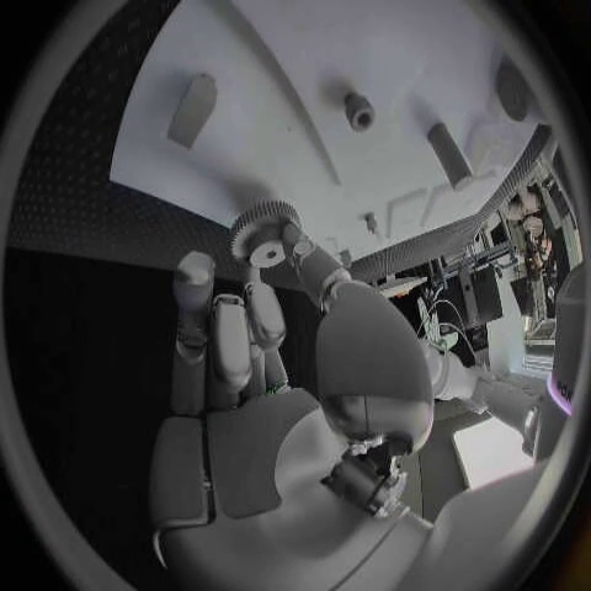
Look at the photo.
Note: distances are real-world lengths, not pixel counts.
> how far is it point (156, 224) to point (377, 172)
20.7 cm
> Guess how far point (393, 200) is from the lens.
16.2 cm
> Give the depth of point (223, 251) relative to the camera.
20.2 cm
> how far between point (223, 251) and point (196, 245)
3.7 cm
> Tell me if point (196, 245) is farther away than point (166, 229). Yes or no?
yes
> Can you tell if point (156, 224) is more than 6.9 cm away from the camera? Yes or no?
yes
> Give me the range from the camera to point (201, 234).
15.8 cm
